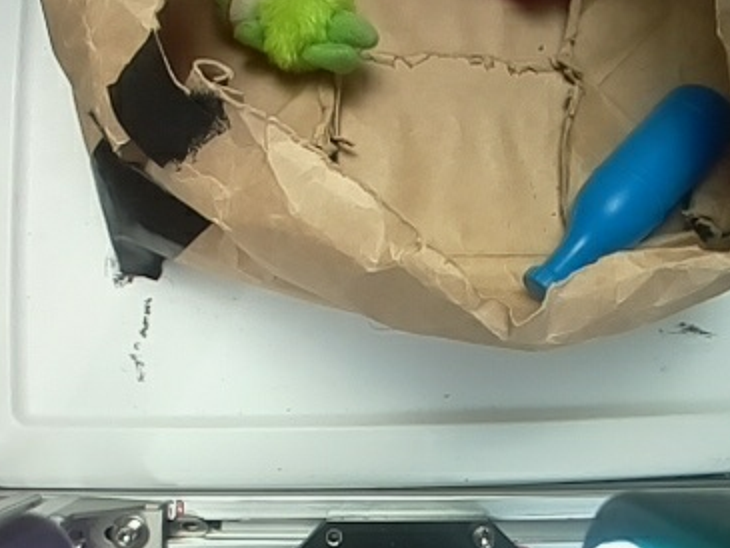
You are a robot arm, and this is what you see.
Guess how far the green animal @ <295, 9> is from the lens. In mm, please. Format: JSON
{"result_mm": 265}
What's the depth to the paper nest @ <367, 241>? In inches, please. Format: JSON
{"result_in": 7}
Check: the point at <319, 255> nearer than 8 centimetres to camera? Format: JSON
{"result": false}
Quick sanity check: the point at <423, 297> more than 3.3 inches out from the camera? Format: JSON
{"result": true}
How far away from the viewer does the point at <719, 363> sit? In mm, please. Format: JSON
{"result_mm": 287}
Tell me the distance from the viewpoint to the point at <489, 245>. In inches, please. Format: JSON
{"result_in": 11}
